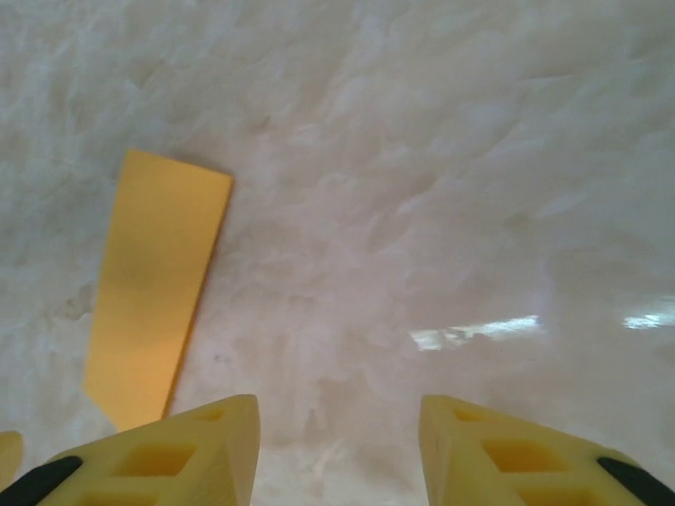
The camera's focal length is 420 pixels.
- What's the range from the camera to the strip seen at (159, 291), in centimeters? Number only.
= 28.4
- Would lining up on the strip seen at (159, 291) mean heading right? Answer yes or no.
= No
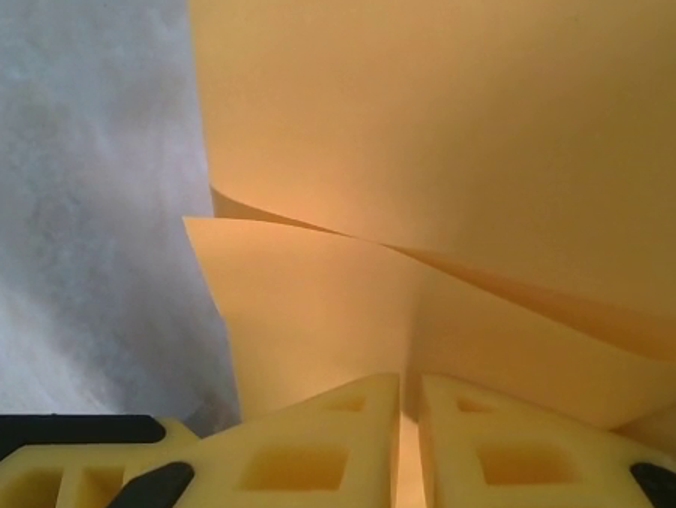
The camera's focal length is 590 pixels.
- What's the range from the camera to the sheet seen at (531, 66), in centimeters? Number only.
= 6.8
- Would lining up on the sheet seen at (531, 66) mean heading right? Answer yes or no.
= Yes
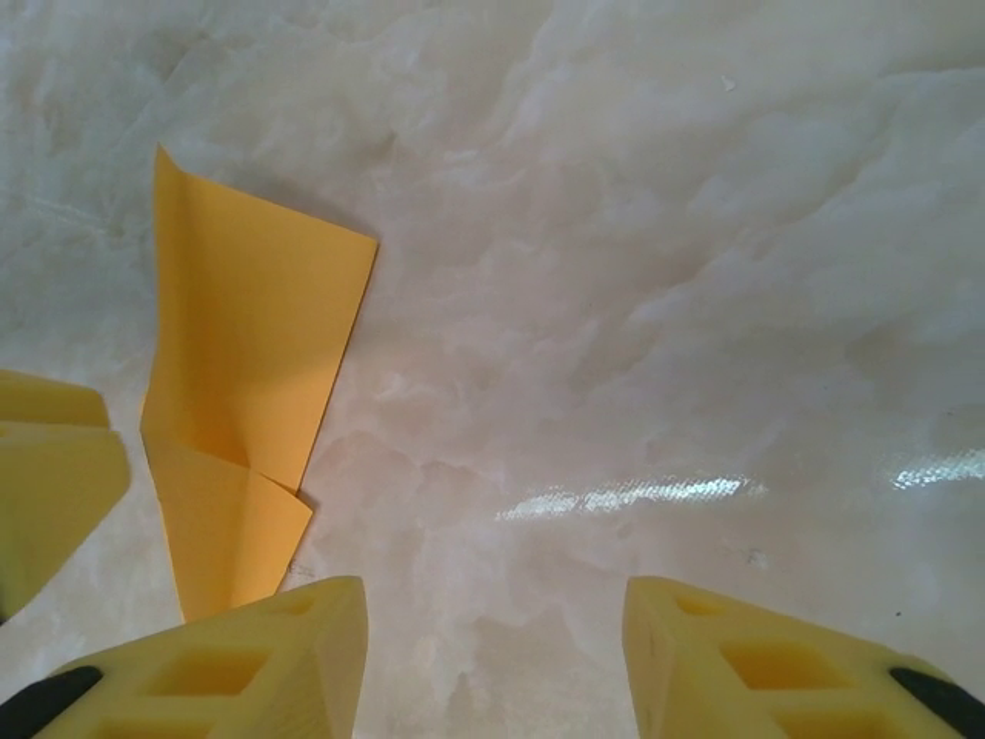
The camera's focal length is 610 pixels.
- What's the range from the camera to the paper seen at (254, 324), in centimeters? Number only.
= 22.7
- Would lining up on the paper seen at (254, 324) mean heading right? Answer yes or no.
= No
